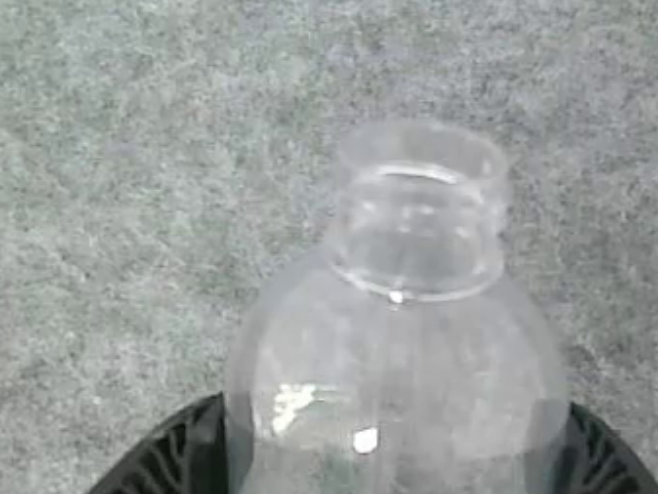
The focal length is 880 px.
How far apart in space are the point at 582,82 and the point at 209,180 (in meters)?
0.10

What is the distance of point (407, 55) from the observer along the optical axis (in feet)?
0.80

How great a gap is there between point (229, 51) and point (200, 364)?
8.7cm

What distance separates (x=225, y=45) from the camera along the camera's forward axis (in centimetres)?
25.0

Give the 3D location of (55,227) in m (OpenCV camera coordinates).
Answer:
(-0.072, -0.005, 0.240)

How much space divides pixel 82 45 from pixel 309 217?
0.08 m

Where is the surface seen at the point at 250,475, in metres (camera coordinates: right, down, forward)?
(-0.012, 0.034, 0.130)

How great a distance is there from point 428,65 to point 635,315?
0.09 meters

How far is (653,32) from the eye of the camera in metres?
0.24

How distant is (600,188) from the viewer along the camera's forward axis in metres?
0.23

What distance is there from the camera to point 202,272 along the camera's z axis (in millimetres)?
232

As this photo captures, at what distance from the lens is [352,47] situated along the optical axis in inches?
9.69

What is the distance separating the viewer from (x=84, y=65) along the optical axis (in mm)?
253

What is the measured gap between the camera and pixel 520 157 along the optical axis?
9.12 inches

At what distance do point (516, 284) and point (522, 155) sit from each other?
0.117 feet

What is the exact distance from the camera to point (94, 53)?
10.00 inches

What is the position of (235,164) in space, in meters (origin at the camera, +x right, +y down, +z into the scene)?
(-0.025, -0.022, 0.240)

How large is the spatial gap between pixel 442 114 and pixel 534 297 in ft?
0.18
